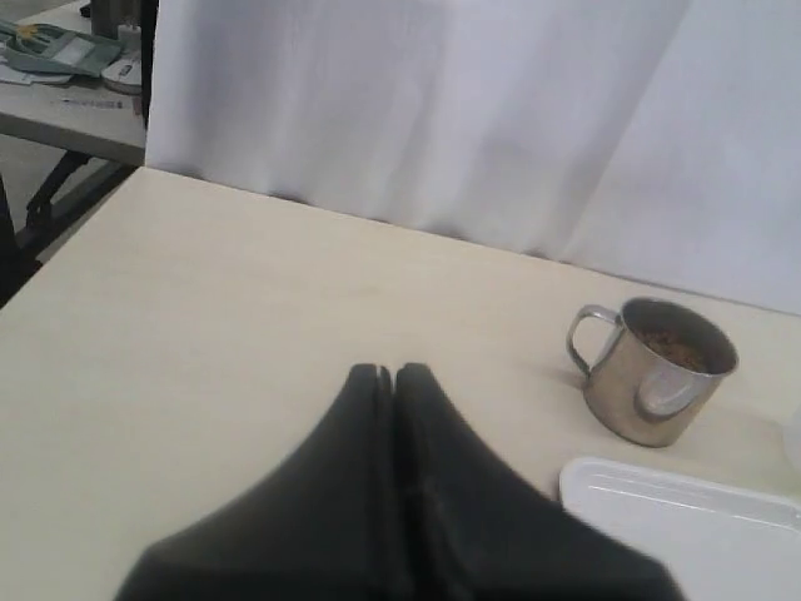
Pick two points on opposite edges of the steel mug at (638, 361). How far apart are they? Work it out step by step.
True size ≈ 10.8 cm
Endpoints: (595, 415), (684, 307)
Apparent size = √((684 − 595)² + (415 − 307)²) = 140 px
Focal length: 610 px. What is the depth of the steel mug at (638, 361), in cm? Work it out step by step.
Distance = focal length × true size ÷ apparent size = 610 × 10.8 ÷ 140 = 47.1 cm
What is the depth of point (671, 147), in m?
0.562
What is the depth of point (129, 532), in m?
0.318
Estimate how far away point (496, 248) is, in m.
0.641
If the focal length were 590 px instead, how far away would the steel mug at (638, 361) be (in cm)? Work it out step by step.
Distance = focal length × true size ÷ apparent size = 590 × 10.8 ÷ 140 = 45.5 cm
